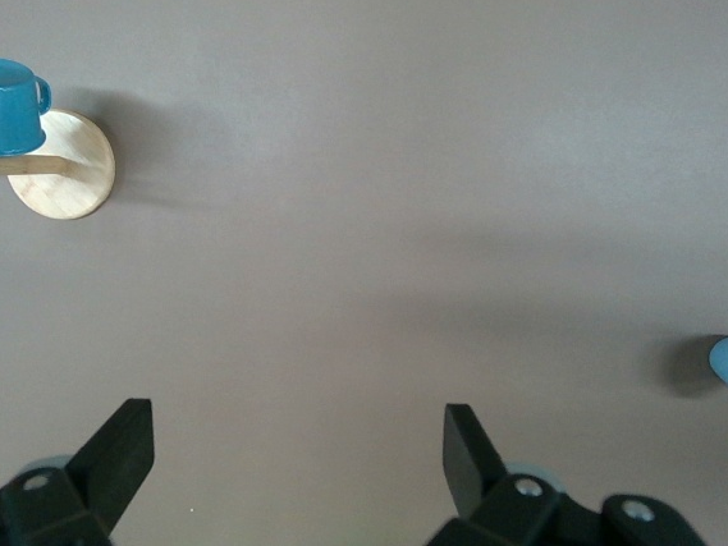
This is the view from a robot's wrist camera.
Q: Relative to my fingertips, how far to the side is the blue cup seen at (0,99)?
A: Left 0.279 m
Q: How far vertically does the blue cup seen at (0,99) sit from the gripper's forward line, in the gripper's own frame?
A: Up 0.166 m
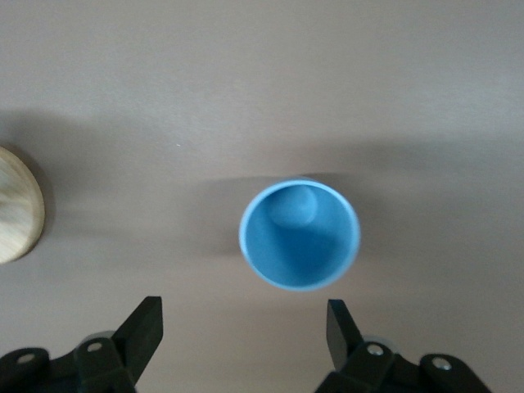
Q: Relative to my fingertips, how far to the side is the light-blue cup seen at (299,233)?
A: Right 0.044 m
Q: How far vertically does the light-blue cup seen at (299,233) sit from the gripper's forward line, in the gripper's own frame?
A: Up 0.017 m
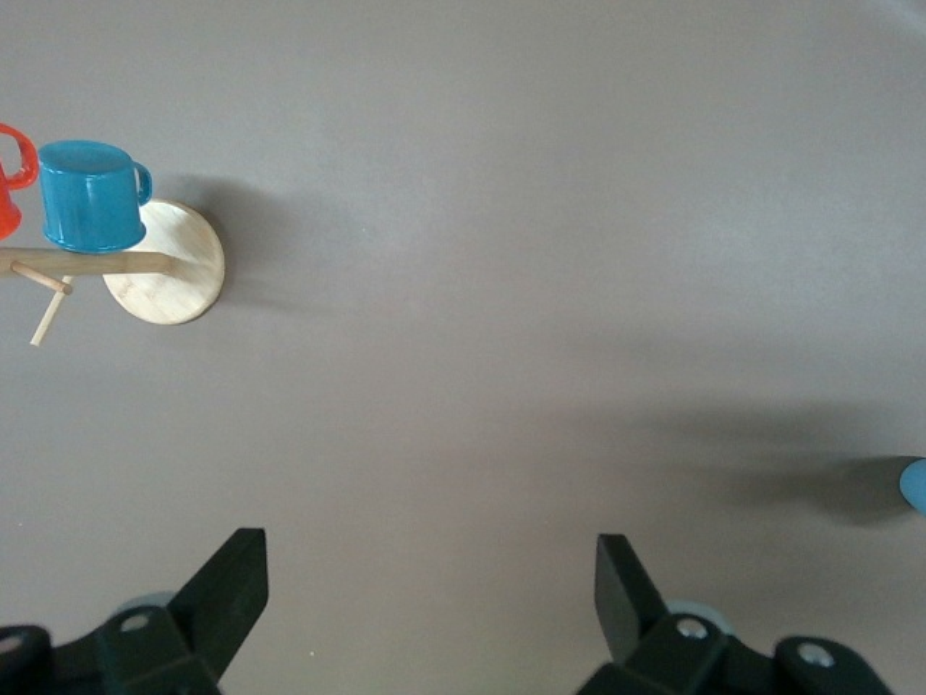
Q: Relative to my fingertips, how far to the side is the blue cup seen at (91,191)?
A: Left 0.280 m
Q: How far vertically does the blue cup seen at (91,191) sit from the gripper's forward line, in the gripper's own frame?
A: Up 0.163 m
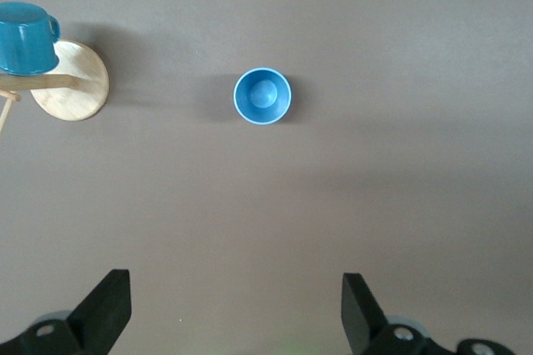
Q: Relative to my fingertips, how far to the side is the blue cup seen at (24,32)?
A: Left 0.269 m
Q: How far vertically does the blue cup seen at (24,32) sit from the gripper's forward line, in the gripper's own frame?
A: Up 0.186 m
